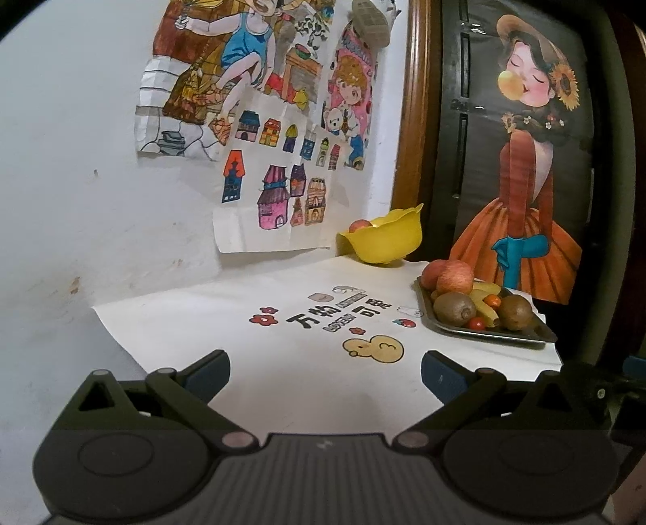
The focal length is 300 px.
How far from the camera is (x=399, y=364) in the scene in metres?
0.271

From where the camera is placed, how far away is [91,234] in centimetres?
24.6

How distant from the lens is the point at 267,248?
1.665ft

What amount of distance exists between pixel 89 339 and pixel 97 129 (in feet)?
0.766

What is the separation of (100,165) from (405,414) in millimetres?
372

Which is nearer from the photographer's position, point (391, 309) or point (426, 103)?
point (391, 309)

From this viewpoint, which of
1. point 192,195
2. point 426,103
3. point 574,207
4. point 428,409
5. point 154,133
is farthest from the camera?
point 574,207

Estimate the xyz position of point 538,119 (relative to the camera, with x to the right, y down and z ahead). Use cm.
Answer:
(83.5, -62.4, 81.8)

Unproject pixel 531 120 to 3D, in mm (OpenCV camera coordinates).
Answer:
(799, -617, 828)

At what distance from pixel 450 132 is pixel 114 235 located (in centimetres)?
107.2

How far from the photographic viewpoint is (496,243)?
0.978 meters

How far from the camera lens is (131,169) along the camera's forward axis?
269 mm

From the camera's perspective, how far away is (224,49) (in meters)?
0.309

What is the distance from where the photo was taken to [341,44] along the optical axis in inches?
20.91

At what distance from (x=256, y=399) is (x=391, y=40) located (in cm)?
106.2

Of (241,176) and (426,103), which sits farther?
(426,103)

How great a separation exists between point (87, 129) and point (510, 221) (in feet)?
3.914

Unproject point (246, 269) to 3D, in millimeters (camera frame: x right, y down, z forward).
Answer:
(-128, -16, 474)

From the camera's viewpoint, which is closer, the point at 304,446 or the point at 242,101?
the point at 304,446

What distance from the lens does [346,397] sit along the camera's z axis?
216 mm

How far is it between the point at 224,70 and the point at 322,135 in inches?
11.25

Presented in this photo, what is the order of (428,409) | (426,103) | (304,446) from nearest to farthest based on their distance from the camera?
(304,446) → (428,409) → (426,103)

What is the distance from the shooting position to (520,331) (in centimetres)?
37.3
